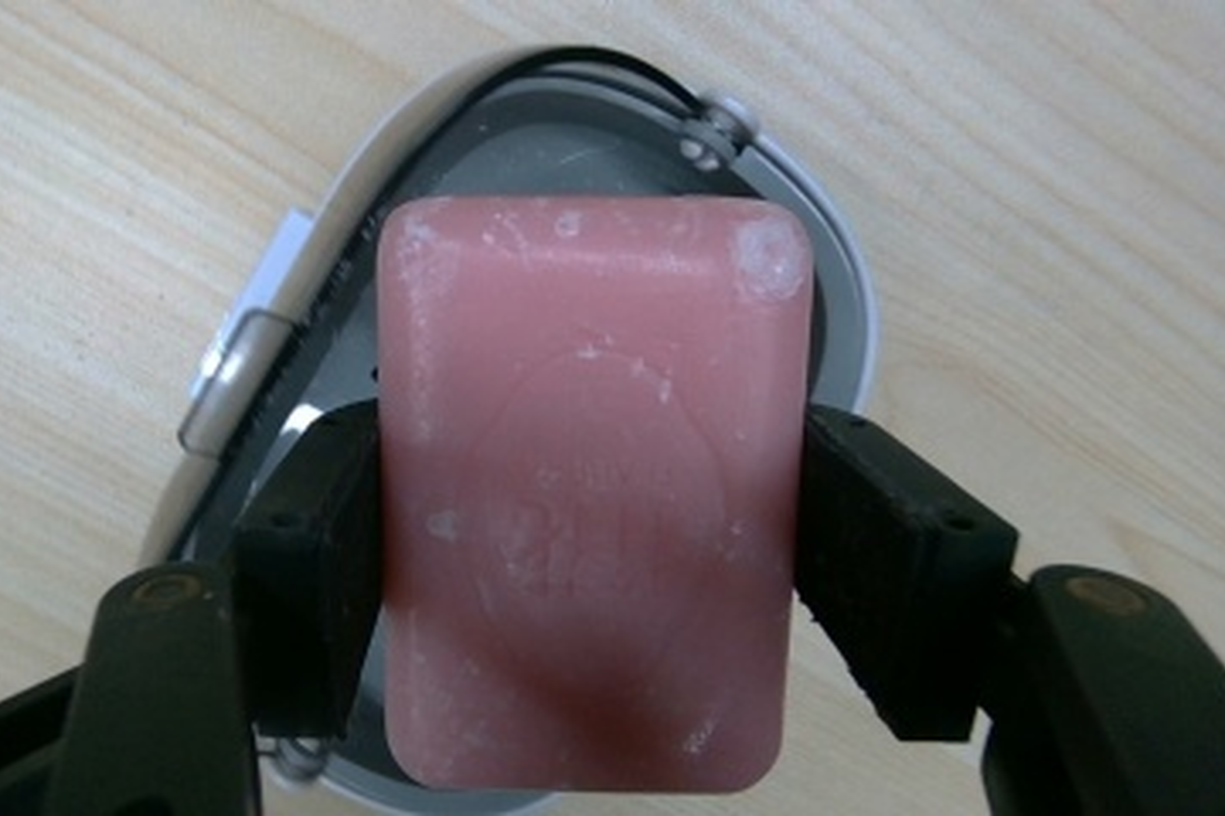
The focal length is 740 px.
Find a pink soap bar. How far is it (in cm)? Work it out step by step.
Position in the image: (597, 317)
Endpoints: (386, 494), (794, 494)
Apparent size = 794 − 386 = 408 px
True size ≈ 4.7 cm
Distance = focal length × true size / apparent size = 740 × 4.7 / 408 = 8.5 cm
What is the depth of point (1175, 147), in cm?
15.6
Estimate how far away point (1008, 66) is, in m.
0.151
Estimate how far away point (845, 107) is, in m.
0.152
